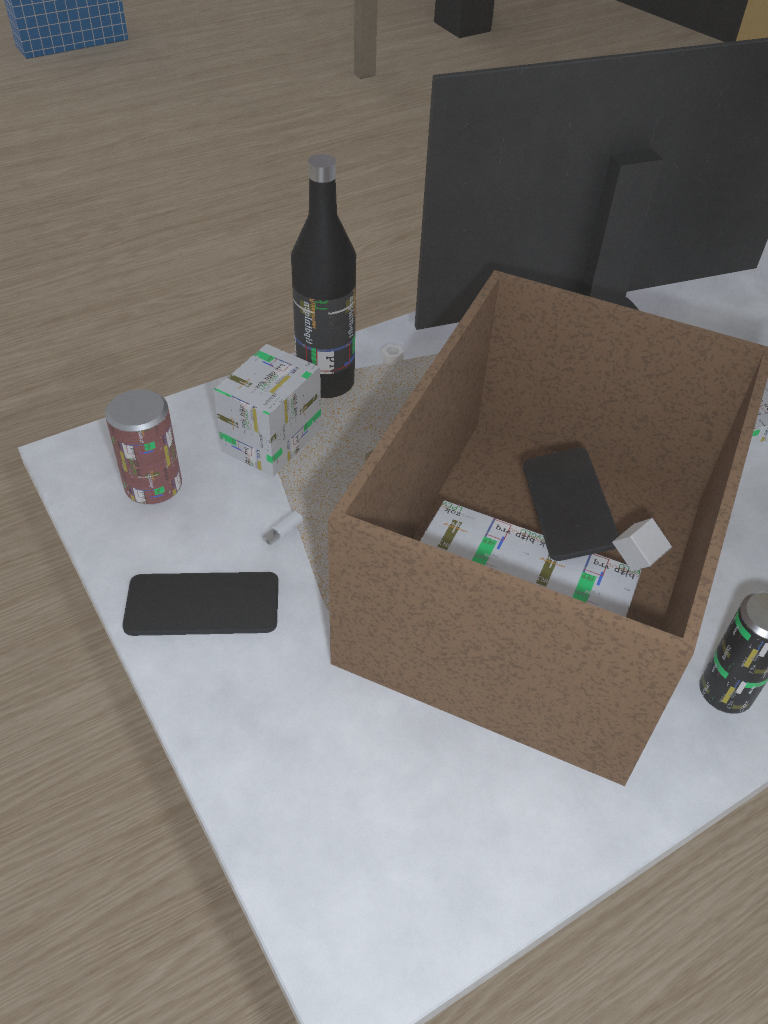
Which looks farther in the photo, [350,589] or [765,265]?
[765,265]

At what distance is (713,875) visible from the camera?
1.409 meters

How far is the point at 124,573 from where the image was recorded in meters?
0.978

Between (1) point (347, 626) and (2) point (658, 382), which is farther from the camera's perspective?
(2) point (658, 382)

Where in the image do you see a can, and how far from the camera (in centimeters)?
(144,446), 97.3 centimeters

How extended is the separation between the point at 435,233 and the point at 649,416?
1.053ft

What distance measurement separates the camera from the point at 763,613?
0.805m

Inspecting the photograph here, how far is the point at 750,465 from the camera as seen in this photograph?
112.1 cm

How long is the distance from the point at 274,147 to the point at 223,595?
2.320 meters

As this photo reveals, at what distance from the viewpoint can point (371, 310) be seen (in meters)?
2.347

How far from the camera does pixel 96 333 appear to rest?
7.366 feet

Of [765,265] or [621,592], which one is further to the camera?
[765,265]

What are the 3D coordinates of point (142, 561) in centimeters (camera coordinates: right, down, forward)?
(-26.1, 5.4, 99.0)

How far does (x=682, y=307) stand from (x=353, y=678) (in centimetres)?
78.8

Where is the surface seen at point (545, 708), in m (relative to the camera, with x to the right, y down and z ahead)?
(0.142, 0.172, 0.803)

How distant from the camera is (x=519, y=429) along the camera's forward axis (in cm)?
112.2

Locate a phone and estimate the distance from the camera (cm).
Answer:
(201, 603), 94.5 cm

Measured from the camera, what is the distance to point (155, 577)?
96.6 centimetres

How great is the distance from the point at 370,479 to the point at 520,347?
0.339 m
